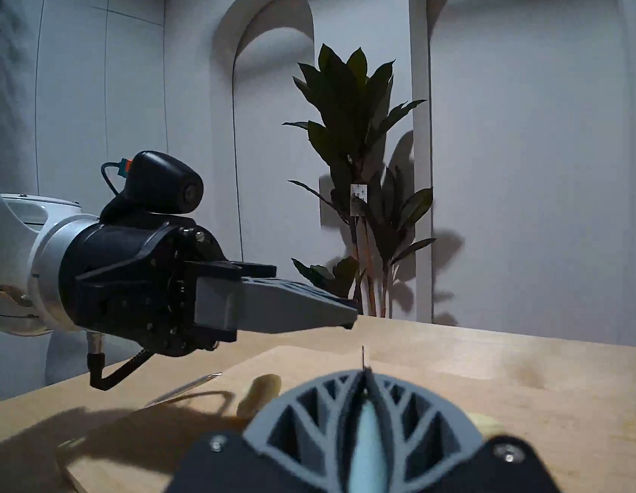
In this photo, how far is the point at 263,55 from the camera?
2215 millimetres

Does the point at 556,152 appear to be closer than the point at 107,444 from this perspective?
No

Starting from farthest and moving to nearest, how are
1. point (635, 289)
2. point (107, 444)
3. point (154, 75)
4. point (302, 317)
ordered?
point (154, 75) → point (635, 289) → point (107, 444) → point (302, 317)

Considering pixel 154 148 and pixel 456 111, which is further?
pixel 154 148

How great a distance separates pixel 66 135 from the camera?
2.011 m

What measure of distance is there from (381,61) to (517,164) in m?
0.721

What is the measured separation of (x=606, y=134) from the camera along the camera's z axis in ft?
3.930

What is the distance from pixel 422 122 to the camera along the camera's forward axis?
154.8 cm

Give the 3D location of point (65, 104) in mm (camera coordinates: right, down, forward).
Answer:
(-1424, -800, 1993)

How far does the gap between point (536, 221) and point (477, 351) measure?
4.036 ft

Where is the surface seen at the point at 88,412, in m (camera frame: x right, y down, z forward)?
(-0.219, 0.152, 0.326)

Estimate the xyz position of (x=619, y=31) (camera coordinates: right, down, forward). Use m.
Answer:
(1.111, -0.837, 1.123)

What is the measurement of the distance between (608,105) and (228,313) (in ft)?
5.274

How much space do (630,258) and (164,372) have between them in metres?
1.386

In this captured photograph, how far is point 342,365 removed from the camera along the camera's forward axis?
1.174 feet

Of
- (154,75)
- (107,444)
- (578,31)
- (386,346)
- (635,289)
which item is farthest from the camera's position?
(154,75)

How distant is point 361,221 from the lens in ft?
5.120

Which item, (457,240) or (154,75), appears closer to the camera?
(457,240)

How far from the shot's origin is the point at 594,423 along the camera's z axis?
0.210 m

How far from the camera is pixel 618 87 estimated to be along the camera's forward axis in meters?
1.153

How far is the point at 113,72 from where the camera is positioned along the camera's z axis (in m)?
2.206

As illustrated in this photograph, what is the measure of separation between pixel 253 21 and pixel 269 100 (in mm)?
536

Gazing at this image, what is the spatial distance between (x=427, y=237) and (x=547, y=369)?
1353 mm
